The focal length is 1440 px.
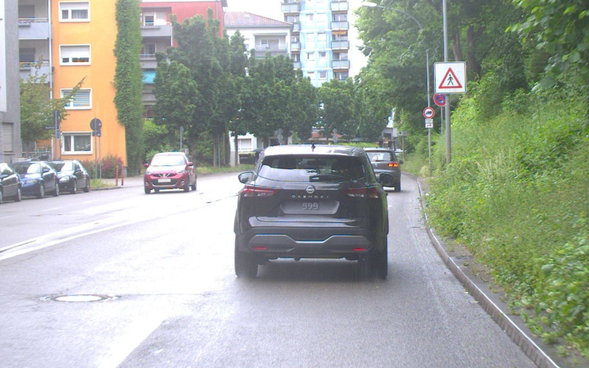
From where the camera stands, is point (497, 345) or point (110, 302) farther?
point (110, 302)

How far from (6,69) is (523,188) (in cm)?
4736

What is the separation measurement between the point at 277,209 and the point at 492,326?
13.2 ft

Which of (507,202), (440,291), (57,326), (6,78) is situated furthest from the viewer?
(6,78)

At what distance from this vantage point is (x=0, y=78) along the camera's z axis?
63.4 metres

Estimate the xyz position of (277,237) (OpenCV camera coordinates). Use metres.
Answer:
(-0.19, 0.59, 16.05)

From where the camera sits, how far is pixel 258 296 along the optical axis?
601 inches

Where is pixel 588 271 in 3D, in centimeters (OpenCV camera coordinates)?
(212, 63, 1038)

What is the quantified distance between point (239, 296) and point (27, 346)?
165 inches

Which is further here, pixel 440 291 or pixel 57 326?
pixel 440 291

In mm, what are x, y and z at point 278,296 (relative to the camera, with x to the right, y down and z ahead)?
(-172, 1183, 15315)

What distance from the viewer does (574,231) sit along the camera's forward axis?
1257cm

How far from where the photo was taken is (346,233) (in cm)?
1602

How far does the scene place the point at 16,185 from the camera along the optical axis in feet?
160

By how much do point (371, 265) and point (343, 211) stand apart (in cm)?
70

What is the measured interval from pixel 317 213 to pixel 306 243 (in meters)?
0.35

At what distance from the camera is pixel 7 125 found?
213ft

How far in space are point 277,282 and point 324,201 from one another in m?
1.36

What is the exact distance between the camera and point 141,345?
11.2m

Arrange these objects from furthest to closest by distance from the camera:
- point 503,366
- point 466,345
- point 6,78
point 6,78, point 466,345, point 503,366

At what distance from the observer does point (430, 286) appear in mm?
16322

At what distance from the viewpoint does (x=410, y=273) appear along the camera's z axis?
1831 cm
